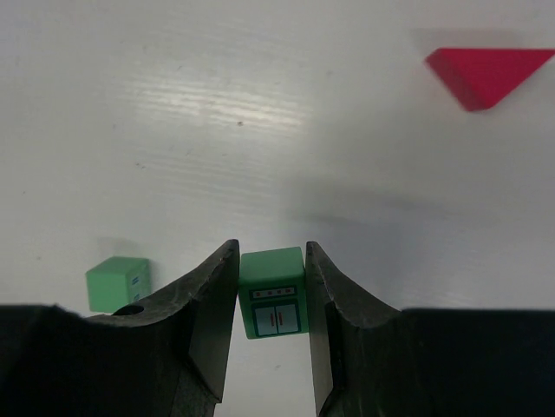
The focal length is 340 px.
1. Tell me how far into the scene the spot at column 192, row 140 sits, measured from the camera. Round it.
approx. 23 cm
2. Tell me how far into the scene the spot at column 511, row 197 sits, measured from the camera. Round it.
approx. 21 cm
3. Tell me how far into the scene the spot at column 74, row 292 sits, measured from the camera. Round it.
approx. 26 cm
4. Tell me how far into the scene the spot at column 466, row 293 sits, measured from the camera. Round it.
approx. 23 cm
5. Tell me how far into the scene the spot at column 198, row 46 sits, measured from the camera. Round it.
approx. 21 cm
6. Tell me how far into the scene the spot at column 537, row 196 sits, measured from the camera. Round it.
approx. 21 cm
